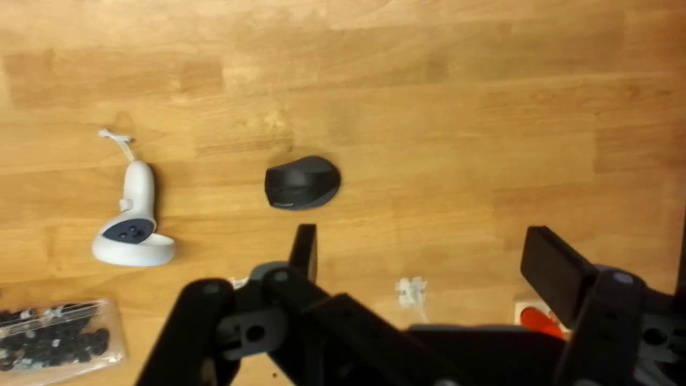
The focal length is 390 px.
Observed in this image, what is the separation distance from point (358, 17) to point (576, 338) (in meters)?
0.49

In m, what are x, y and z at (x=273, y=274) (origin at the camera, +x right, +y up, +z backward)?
(-0.021, -0.023, -0.115)

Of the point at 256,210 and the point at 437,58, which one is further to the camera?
the point at 256,210

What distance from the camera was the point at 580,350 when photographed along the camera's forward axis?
0.08 metres

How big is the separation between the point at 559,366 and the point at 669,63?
0.65 m

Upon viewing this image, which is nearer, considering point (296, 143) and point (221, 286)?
point (221, 286)

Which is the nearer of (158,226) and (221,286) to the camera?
(221,286)

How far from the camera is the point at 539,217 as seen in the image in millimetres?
575

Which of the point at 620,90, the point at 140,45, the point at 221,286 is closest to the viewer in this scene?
the point at 221,286

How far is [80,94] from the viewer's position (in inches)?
19.95

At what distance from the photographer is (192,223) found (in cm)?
55.2

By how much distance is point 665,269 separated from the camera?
0.60 meters

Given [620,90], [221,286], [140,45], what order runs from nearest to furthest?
[221,286] → [140,45] → [620,90]

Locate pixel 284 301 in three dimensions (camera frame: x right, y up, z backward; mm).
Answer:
(-16, -28, -105)

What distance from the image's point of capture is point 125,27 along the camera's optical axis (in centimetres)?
49.2

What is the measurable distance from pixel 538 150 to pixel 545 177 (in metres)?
0.04

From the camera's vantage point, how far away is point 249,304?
112mm

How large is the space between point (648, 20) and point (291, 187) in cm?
52.1

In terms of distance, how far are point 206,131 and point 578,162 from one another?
517 millimetres

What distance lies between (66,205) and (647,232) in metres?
0.83

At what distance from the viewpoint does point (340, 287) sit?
0.58 meters

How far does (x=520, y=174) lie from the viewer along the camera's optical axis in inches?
21.98

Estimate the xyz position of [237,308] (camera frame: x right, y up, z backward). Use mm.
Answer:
(-30, -32, -110)
